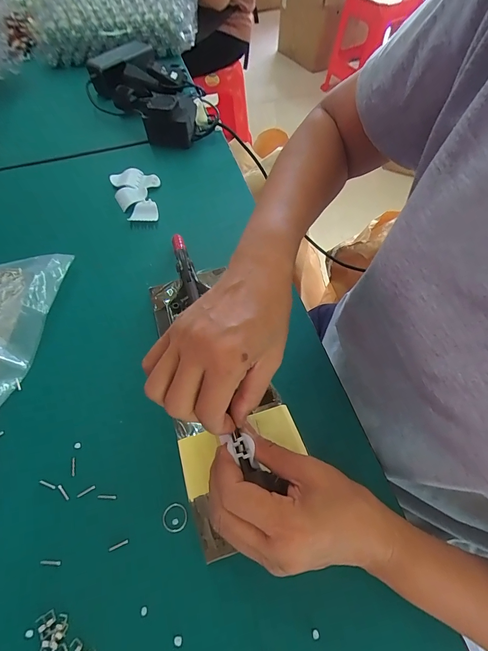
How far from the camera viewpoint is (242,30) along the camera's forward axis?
122.3 cm

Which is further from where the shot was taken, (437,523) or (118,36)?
(118,36)

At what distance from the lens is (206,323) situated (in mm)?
214

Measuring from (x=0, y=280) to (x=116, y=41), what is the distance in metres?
0.566

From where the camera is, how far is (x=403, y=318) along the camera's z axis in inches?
8.93

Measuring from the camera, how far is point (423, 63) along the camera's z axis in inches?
9.22

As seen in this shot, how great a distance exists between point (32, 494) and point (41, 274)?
0.767ft

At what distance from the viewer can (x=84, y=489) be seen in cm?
28.7

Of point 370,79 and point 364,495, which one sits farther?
point 370,79

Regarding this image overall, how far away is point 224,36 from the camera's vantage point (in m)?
1.138

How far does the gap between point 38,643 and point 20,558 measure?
59 mm

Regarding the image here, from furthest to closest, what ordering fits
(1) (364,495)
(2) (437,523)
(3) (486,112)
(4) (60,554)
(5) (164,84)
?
(5) (164,84) > (2) (437,523) > (4) (60,554) > (1) (364,495) > (3) (486,112)

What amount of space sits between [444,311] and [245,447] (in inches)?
6.67

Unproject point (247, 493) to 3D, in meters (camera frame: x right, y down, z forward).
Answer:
(0.002, 0.110, 0.211)

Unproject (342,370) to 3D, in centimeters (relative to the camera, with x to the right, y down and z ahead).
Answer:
(12.8, 5.8, 41.5)

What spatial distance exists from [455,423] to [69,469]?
1.027 feet

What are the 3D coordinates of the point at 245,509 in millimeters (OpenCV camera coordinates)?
(1, 118, 208)

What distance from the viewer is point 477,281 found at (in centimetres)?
18.3

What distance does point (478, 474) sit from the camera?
7.21 inches

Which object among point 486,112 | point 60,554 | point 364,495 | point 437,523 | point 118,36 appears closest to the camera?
point 486,112

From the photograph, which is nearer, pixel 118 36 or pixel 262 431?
pixel 262 431

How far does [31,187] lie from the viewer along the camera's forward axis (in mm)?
494

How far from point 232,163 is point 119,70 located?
0.293 meters
